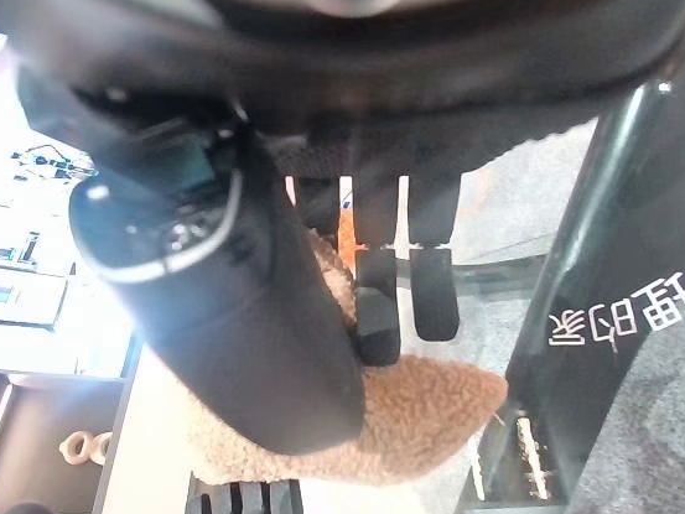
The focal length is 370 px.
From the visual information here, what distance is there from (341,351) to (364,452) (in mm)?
45

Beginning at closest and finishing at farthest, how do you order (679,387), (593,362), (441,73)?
(441,73) → (679,387) → (593,362)

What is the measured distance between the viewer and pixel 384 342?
0.342ft

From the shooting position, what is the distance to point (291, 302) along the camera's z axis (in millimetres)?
61

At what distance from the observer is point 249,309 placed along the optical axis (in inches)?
2.17

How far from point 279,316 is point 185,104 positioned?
0.033 meters

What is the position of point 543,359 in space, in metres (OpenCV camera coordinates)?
(0.141, 0.073, 0.258)

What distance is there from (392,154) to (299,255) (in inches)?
1.06

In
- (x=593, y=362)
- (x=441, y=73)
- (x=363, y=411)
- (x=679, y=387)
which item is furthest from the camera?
(x=593, y=362)

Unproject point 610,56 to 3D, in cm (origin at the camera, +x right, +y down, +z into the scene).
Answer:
(3.4, -2.6, 4.9)

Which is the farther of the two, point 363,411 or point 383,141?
point 363,411

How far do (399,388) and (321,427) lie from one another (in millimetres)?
38

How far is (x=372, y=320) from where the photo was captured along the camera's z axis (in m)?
0.105

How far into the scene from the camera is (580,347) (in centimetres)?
23.3

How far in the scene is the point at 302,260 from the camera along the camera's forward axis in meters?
0.064

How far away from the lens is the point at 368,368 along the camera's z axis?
111 mm

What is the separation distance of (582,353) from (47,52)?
0.277m

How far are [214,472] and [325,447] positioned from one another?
44 mm

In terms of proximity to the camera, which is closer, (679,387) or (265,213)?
(265,213)

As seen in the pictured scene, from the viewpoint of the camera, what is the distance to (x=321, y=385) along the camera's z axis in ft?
0.241

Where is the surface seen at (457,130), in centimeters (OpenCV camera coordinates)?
(1.8, -2.0, 6.0)

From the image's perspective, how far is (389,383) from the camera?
0.364ft

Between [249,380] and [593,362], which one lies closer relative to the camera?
[249,380]
